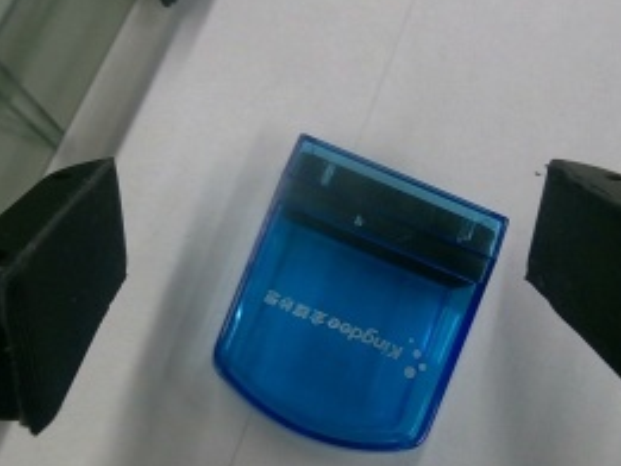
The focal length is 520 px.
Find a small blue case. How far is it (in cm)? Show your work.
Position in the image: (362, 298)
Endpoints: (304, 433), (404, 175)
Size in the image = √((404 - 304)² + (433 - 175)²) = 277 px
Real size ≈ 5.9 cm
Distance from the camera = focal length × real size / size in the image = 520 × 5.9 / 277 = 11.1 cm
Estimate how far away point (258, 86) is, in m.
0.14
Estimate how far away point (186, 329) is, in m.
0.12
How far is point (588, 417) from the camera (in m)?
0.13
